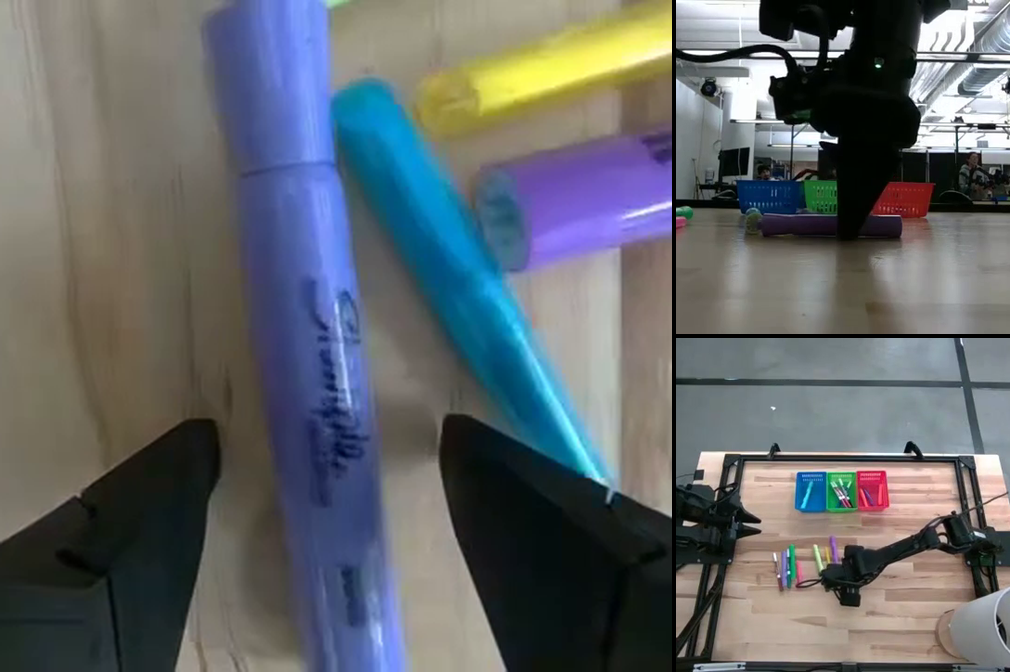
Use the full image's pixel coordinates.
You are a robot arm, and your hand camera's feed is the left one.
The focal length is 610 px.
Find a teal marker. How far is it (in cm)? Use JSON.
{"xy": [450, 281], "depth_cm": 9.3}
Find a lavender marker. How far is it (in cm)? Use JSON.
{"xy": [299, 355], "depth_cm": 8.7}
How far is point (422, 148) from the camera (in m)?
0.096
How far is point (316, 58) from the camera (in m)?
0.083
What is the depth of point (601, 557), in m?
0.062
